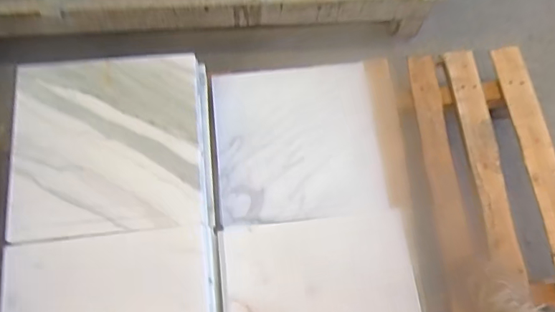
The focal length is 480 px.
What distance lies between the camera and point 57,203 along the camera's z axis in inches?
29.00

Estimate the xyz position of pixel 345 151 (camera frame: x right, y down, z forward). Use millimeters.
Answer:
(124, -9, 889)

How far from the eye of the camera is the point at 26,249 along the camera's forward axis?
2.330 feet

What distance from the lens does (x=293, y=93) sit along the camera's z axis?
90.0 centimetres

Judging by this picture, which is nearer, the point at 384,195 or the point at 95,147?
the point at 95,147

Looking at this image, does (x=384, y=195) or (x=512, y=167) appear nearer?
(x=384, y=195)

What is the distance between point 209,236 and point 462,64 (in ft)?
2.006

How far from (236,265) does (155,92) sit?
0.315 metres

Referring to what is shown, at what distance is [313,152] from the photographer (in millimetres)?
881

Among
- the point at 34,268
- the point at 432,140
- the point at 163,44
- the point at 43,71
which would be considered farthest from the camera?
the point at 163,44

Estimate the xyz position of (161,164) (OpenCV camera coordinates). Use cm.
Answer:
(-18.4, 1.3, 76.7)

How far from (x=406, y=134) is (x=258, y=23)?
37.8 cm

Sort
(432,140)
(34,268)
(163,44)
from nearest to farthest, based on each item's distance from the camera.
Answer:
(34,268) < (432,140) < (163,44)

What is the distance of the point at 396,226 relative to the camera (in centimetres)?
77.4

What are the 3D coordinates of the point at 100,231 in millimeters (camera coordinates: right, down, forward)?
(-270, 115, 735)

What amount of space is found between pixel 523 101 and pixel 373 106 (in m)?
0.305

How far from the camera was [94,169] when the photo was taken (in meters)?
0.758

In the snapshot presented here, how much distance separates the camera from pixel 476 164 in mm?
904

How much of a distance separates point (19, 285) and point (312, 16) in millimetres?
712

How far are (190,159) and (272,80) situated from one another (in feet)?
0.773

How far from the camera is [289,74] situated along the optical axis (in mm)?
908

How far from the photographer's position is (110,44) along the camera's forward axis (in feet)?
3.423
